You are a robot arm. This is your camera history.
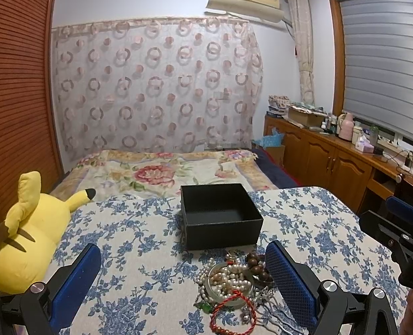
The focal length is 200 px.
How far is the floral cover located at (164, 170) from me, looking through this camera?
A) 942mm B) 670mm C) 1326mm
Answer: C
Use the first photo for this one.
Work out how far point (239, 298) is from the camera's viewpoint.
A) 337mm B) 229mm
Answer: B
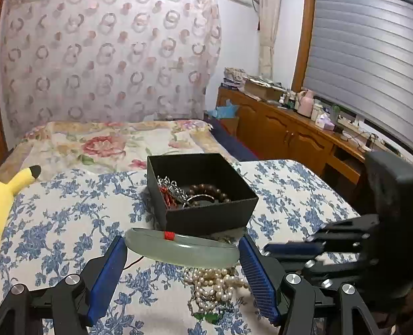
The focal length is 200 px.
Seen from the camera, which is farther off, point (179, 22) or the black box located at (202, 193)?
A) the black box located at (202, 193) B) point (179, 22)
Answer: B
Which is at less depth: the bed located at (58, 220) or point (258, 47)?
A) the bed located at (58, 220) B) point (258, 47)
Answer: A
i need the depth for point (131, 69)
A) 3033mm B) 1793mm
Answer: B
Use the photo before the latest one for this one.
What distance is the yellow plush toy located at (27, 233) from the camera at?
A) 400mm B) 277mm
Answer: A
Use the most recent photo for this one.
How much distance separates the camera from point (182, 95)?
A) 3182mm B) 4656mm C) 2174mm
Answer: C
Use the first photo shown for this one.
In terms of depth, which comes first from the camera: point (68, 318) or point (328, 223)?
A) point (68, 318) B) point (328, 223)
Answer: A
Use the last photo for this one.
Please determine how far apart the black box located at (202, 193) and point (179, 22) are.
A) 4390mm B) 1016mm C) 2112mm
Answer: C
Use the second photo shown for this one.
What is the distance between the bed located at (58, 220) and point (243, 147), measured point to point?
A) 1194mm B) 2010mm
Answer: A
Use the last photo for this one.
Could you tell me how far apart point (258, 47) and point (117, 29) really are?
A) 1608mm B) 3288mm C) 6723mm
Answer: A
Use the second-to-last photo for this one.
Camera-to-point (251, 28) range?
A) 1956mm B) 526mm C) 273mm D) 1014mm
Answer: A
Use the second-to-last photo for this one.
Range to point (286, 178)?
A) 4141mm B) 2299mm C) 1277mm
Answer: C
